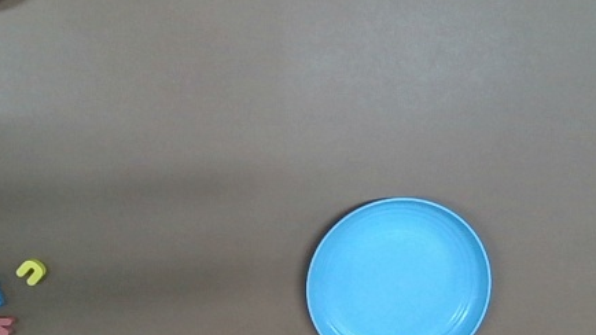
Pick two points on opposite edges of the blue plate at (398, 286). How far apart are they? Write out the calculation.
True size ≈ 19.7 cm
Edge pixels: (306, 285), (490, 285)
Size in the image = 490 - 306 = 184 px
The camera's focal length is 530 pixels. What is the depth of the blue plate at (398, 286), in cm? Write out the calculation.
Distance = focal length · true size / size in the image = 530 · 19.7 / 184 = 56.7 cm
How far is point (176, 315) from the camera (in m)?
0.585
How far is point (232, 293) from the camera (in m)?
0.583
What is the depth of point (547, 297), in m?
0.599
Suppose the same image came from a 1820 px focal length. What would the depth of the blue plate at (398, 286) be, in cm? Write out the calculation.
Distance = focal length · true size / size in the image = 1820 · 19.7 / 184 = 194.9 cm
